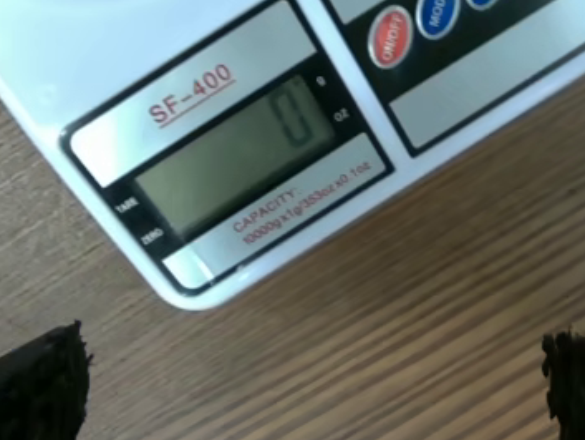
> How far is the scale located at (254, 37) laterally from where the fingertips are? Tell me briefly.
Close to 18 mm to the left.
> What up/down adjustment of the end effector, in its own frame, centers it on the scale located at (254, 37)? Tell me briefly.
Nudge it 43 mm up.
